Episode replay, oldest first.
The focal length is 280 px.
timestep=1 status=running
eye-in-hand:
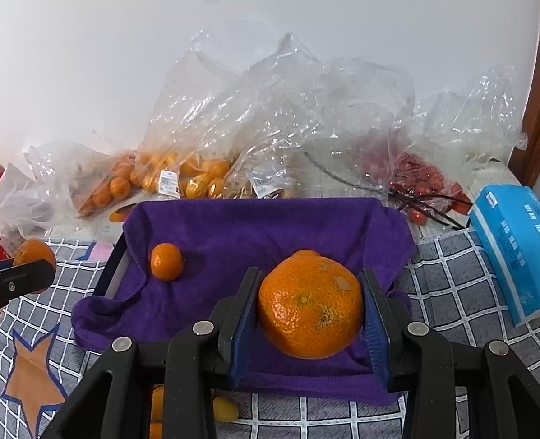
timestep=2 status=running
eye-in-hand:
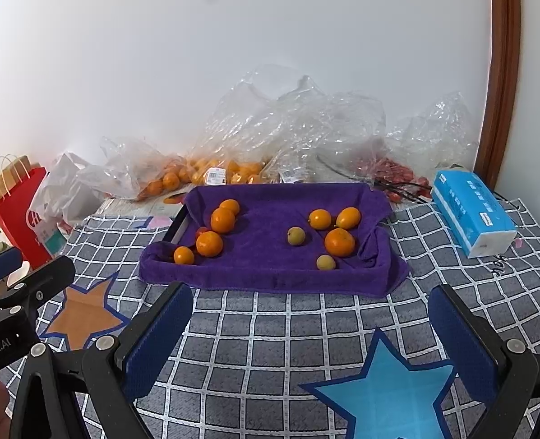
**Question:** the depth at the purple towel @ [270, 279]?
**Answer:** 14 inches

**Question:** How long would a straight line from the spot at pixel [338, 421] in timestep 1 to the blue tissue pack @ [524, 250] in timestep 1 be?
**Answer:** 9 inches

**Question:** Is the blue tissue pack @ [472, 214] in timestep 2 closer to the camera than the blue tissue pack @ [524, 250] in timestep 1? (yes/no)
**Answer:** No

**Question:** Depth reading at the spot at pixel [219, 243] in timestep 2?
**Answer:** 16 inches

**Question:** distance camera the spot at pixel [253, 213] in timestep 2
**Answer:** 19 inches

